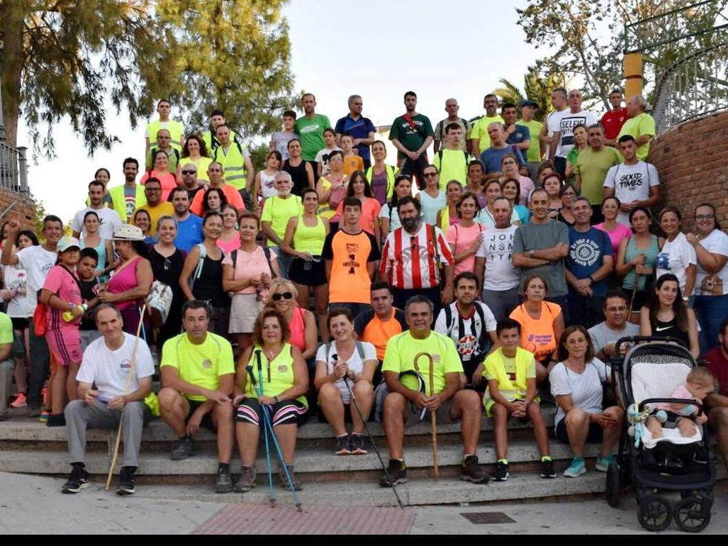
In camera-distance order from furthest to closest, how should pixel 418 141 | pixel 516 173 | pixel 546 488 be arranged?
pixel 418 141 > pixel 516 173 > pixel 546 488

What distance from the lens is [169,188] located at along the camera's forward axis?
12682 millimetres

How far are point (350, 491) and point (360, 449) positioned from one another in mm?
521

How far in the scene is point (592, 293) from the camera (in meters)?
10.1

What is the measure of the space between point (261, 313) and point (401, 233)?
2243 millimetres

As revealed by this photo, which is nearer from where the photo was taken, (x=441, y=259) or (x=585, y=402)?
(x=585, y=402)

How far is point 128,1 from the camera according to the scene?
2376cm

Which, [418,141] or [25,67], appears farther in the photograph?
[25,67]

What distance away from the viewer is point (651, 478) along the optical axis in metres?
7.29

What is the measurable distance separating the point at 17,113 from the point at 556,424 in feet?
59.9

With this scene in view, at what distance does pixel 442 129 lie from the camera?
1440 centimetres

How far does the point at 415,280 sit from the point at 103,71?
16.1 metres

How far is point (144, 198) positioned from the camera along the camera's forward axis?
1232 cm

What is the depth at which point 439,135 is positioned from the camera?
1478cm

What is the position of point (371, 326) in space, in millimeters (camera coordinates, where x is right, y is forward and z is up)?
(66, 9117, -498)

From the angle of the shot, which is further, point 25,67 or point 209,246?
point 25,67

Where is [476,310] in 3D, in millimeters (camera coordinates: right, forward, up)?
(1047, 9102, -346)

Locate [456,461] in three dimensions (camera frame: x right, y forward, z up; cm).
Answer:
(79, 831, -160)

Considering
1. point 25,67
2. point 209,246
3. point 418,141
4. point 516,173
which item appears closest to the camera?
point 209,246

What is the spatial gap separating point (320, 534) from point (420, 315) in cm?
231

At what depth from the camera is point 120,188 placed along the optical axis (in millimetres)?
12498

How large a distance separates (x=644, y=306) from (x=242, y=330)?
3.82 m

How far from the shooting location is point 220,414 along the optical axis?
8.00m
